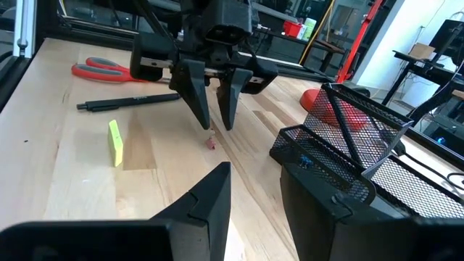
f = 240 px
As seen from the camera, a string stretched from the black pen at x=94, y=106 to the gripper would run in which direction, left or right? right
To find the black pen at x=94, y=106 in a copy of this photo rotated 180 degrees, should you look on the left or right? right
